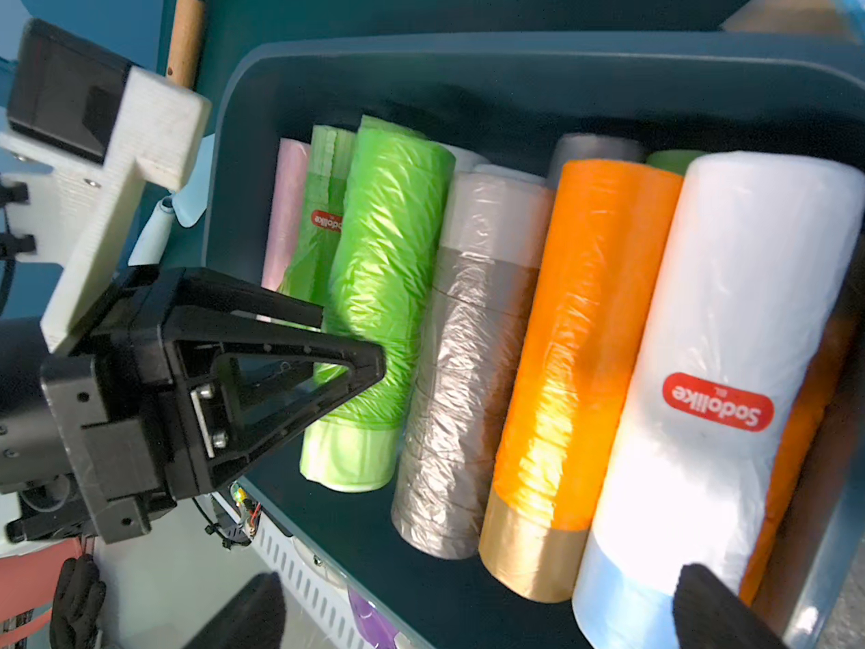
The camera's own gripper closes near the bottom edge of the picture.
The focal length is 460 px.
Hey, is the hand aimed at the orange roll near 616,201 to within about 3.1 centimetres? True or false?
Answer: False.
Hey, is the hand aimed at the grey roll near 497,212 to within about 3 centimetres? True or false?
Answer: False.
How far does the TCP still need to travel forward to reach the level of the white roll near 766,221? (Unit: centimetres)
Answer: 6.1 centimetres more.
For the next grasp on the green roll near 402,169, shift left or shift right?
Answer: Should be left.
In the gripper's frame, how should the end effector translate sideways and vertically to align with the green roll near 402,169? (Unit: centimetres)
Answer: It's 2.9 centimetres to the left and 6.4 centimetres up.
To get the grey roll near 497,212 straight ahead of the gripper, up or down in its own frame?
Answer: For pointing at the grey roll near 497,212, the required vertical shift in the tool frame is up.
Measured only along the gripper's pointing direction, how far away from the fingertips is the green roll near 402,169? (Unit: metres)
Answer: Roughly 0.141 metres.
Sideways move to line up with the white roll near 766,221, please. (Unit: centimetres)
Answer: Probably 7.6 centimetres to the right.
